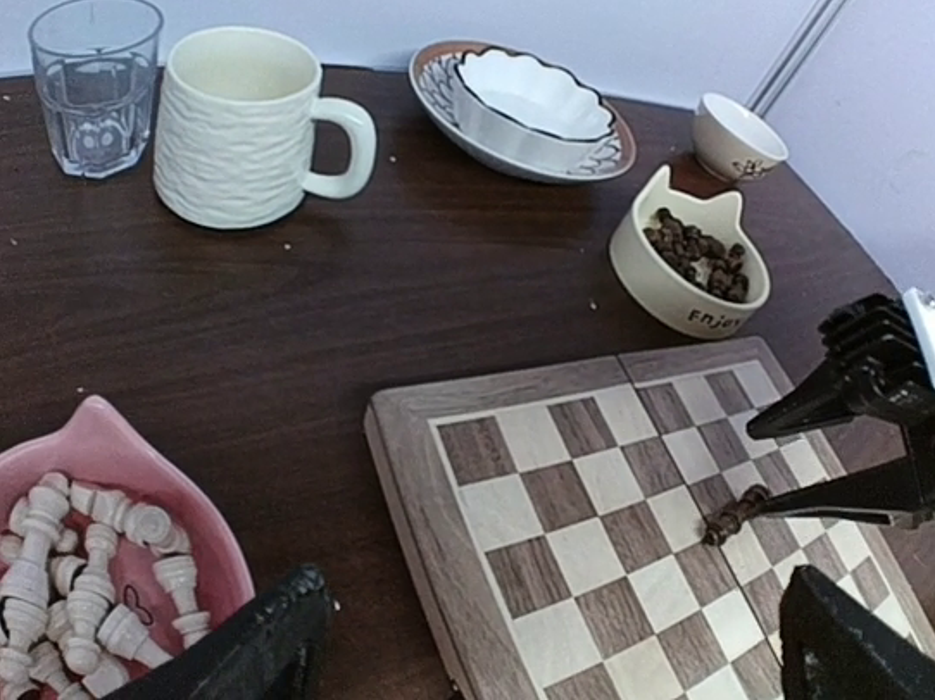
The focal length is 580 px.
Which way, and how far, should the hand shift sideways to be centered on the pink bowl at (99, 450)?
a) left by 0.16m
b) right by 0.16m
a
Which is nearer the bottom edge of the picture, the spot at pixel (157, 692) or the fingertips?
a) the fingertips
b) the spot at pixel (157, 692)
b
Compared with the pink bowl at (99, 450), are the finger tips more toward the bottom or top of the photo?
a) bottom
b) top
a
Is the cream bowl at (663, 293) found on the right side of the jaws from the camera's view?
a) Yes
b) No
a
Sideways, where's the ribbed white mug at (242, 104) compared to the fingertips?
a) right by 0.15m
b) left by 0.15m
b
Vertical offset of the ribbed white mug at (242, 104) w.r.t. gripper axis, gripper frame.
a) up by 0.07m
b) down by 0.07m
a
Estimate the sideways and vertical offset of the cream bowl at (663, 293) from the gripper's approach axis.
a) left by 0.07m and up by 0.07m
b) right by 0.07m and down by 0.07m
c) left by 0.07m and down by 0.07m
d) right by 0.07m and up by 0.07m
b
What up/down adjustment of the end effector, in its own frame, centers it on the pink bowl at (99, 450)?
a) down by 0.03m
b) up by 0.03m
a
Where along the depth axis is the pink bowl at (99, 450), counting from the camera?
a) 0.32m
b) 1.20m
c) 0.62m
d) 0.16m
d
